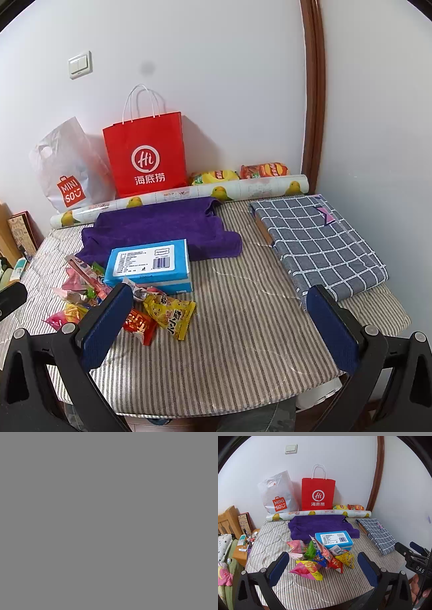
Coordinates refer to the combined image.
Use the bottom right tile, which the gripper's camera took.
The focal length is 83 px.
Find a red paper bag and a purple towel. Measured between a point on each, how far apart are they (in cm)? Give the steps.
Red paper bag: pixel (318, 493), depth ≈ 51.9 cm
Purple towel: pixel (319, 524), depth ≈ 52.0 cm
Gap in the image plane ≈ 20.9 cm
Depth gap = 52.0 - 51.9 = 0.1 cm
Straight-line distance = sqrt(gap in the image plane^2 + depth gap^2) = sqrt(20.9^2 + 0.1^2) = 20.9 cm
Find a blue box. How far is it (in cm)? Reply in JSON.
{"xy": [333, 539], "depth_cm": 34.3}
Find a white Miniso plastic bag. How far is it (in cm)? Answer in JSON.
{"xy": [277, 494], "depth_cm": 42.3}
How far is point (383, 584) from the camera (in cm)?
4.4
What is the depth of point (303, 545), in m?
0.320
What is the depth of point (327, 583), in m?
0.246
